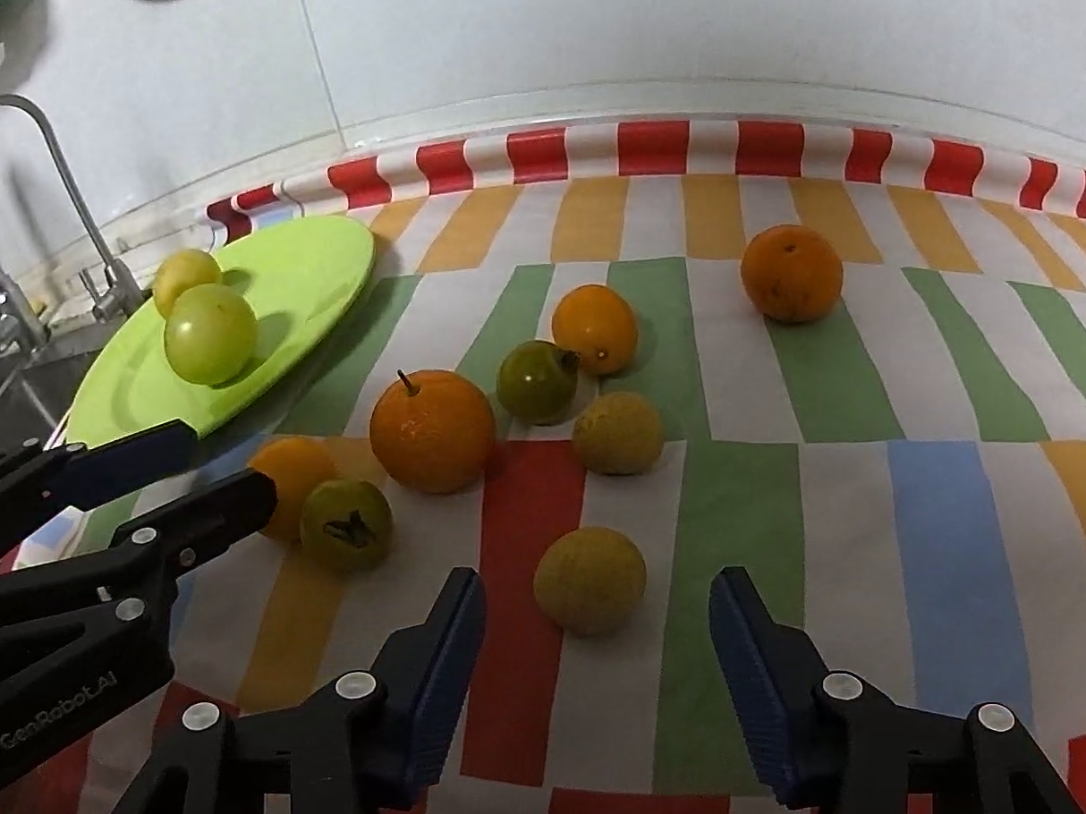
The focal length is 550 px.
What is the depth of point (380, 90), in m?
0.313
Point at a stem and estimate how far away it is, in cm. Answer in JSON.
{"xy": [410, 385], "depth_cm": 15.9}
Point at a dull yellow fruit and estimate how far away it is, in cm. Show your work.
Pixel: (589, 580)
Opposite edges: (558, 625), (623, 534)
Size in the image = sqrt((623 - 558)^2 + (625 - 534)^2) = 112 px
Physical size: about 2.8 cm
Distance from the camera = focal length * physical size / size in the image = 550 * 2.8 / 112 = 13.8 cm
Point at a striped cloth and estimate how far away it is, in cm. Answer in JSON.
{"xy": [930, 495], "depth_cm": 15.5}
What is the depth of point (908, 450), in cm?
16.7
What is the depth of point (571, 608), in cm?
13.1
